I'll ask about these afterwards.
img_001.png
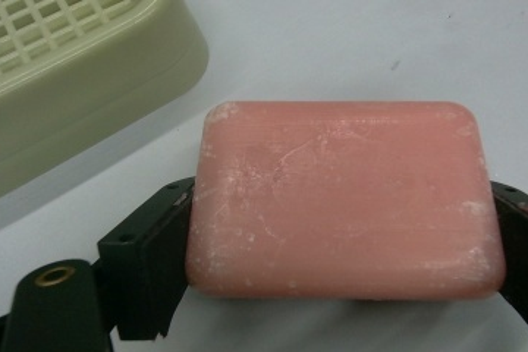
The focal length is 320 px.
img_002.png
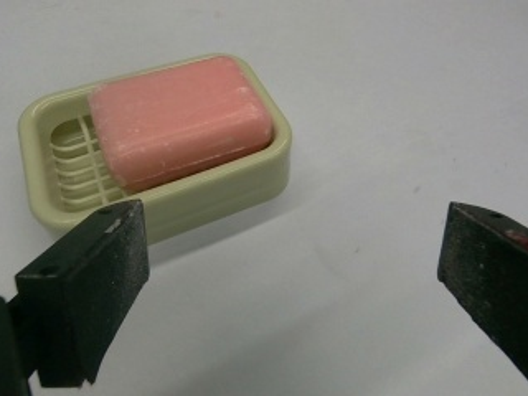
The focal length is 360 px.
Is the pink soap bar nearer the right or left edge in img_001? right
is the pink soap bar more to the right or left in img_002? left
